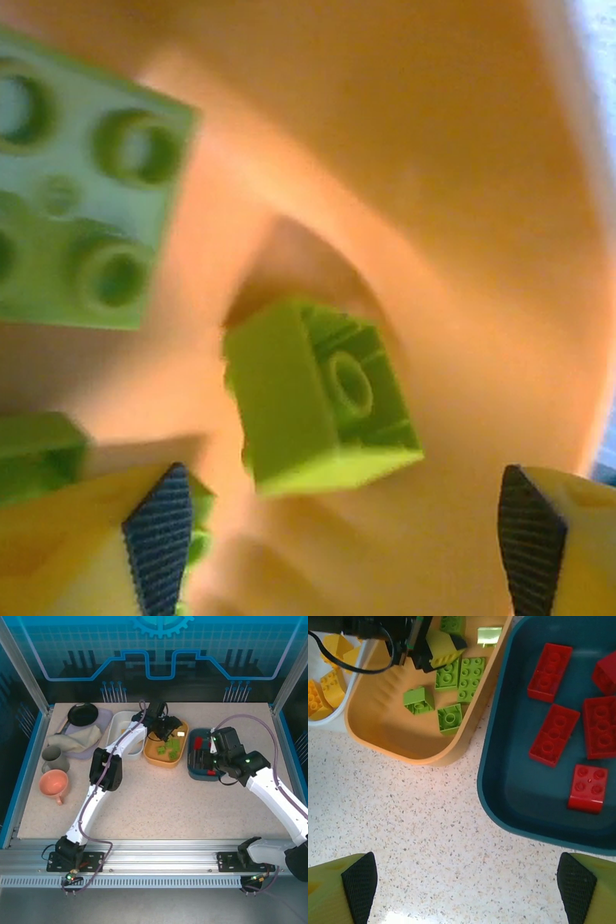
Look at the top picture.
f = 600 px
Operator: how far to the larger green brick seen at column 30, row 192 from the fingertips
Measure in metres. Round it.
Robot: 0.06 m
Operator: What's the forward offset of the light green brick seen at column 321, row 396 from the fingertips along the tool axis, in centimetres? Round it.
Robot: 2 cm
